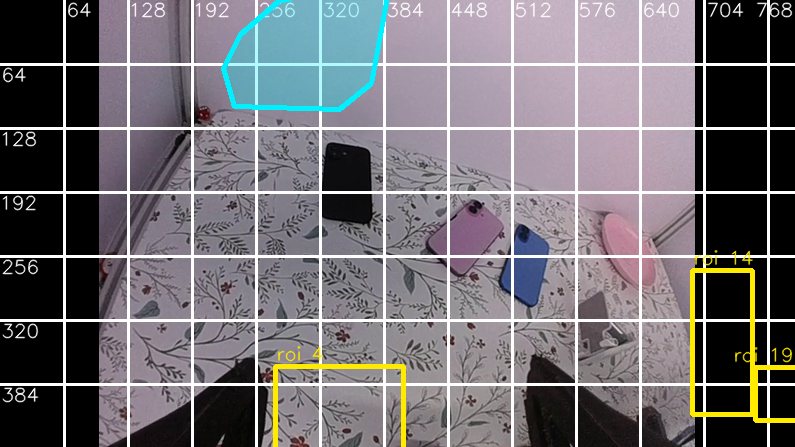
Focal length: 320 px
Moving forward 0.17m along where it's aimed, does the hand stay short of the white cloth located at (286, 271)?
yes
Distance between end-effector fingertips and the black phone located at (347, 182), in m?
roughly 0.378m
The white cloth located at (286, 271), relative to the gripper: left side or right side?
left
